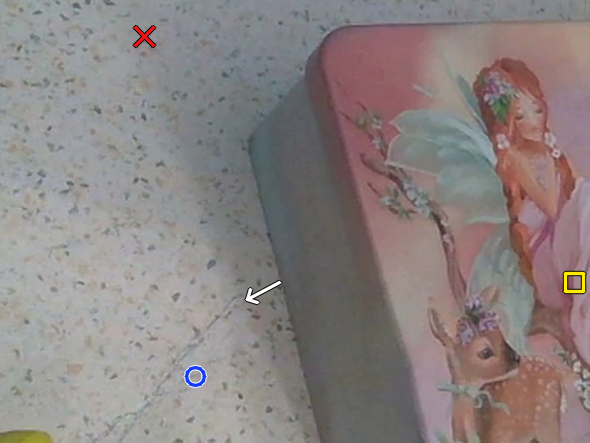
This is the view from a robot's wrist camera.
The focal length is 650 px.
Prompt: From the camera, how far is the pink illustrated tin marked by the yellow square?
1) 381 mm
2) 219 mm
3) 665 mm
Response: 2)

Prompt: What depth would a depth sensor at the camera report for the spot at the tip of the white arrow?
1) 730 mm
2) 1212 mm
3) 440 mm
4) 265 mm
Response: 4)

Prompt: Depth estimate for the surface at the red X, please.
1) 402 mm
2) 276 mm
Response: 2)

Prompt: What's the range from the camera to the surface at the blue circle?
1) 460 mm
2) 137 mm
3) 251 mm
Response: 3)

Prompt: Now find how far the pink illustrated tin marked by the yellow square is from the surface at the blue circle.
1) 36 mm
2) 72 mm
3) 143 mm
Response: 3)

